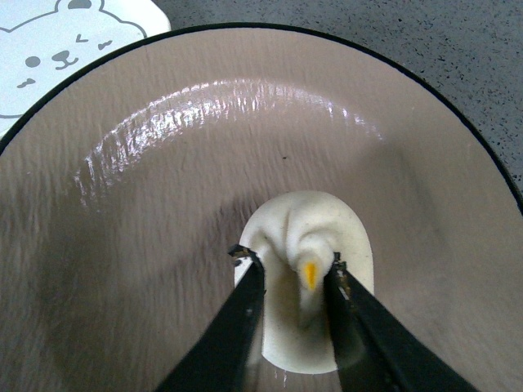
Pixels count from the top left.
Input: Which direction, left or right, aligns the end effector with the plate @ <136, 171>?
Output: left
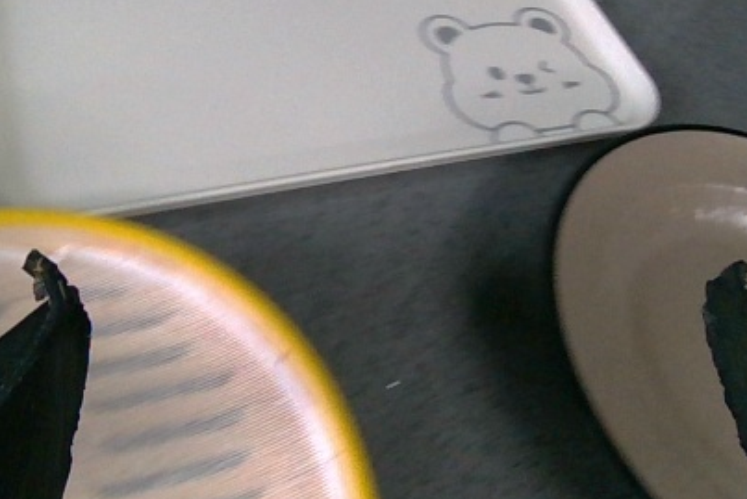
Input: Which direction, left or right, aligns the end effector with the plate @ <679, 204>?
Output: right
